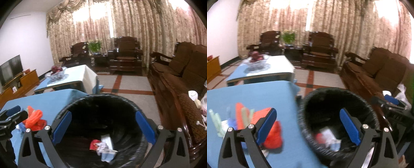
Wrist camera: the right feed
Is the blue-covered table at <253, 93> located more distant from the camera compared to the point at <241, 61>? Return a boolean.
false
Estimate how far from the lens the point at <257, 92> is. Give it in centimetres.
37.2
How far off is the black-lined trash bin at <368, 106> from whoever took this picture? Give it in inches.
12.5
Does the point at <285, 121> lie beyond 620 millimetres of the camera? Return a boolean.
false
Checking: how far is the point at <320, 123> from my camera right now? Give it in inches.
17.9
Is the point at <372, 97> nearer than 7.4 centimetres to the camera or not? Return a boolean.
false
